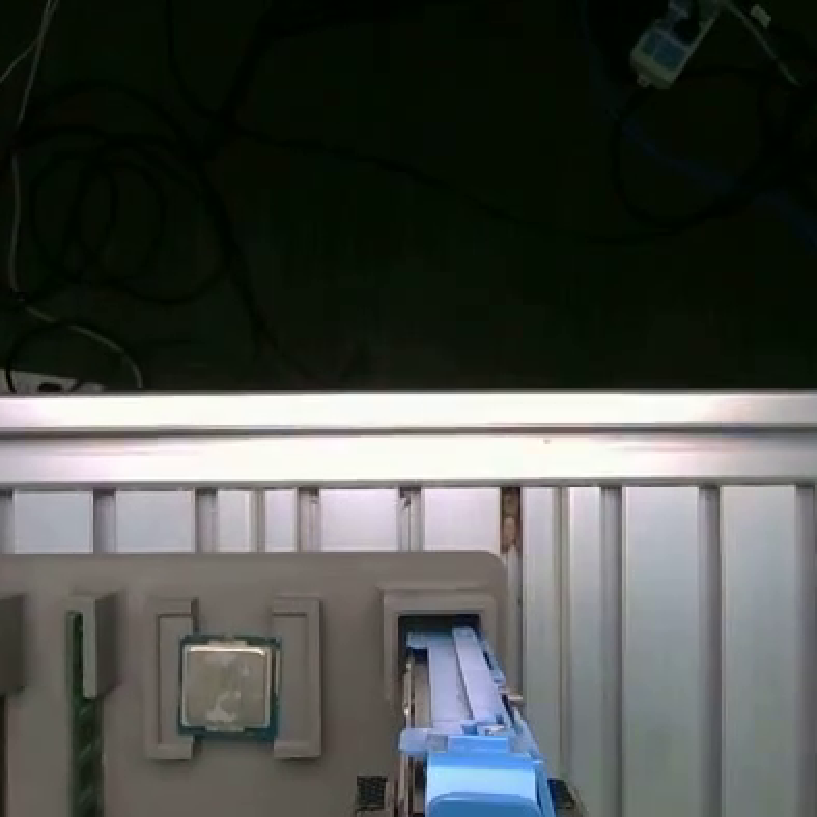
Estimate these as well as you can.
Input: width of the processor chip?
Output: Approximately 3.4 cm
